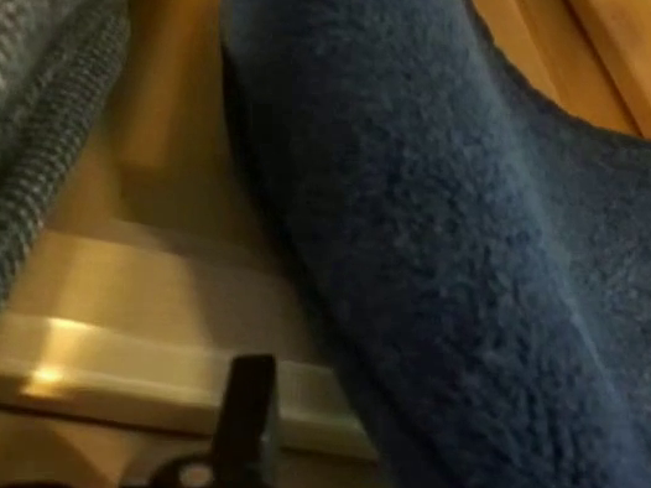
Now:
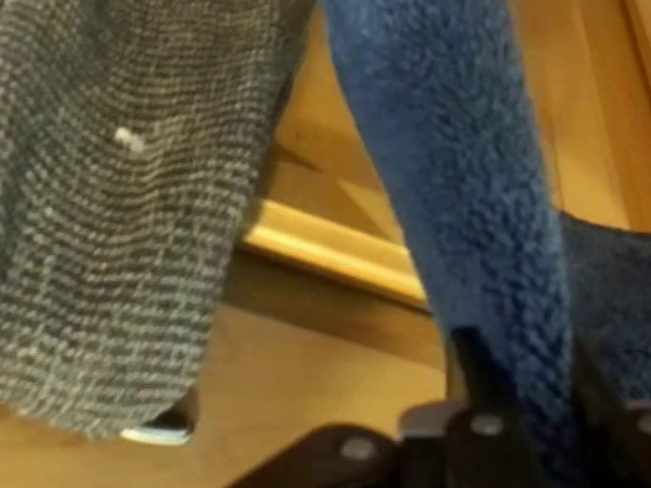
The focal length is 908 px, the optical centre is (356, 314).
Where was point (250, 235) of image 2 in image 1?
[25, 384]
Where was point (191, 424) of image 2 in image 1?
out of view
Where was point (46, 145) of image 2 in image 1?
out of view
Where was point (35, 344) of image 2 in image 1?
out of view
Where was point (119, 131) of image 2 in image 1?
out of view
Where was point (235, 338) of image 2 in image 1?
out of view
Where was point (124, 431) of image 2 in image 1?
out of view
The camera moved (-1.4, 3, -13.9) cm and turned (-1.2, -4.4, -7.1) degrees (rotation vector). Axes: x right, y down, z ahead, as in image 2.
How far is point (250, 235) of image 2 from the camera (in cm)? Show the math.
In image 1: (25, 384)
Lens distortion: small
Without the rotation = (25, 384) rotated by (1.2, 4.4, 7.1) degrees = (97, 327)
Disparity in x = 97 - 250 = -153 px
Pixels from centre = 97 - 356 = -259 px
Depth = (focal length * move right - pixels from centre * move ahead) / disparity = (908 * (-1.4) - (-259) * (-13.9)) / (-153) = (-1271.2 - 3600.1) / (-153) = -4871.3 / (-153) = 31.8 cm
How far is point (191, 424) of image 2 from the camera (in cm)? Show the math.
In image 1: out of view, so can't triangulate
Depth by eye ≈ 25.1 cm
